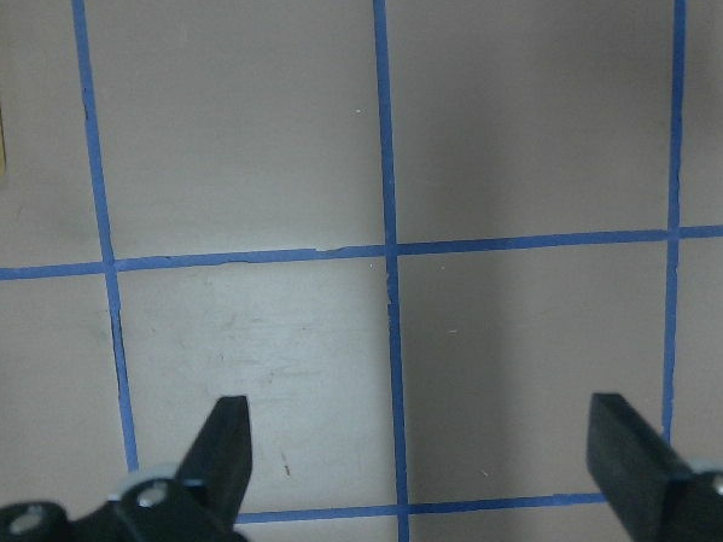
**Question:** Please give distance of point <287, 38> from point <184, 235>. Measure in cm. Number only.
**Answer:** 18.7

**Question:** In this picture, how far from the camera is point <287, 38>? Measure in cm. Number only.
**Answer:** 46.1

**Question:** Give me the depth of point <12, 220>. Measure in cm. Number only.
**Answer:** 48.9

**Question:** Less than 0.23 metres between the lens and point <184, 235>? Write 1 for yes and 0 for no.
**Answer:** 0

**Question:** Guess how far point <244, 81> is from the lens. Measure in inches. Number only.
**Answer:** 18.4

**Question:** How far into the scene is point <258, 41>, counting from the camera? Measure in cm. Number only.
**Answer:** 46.3

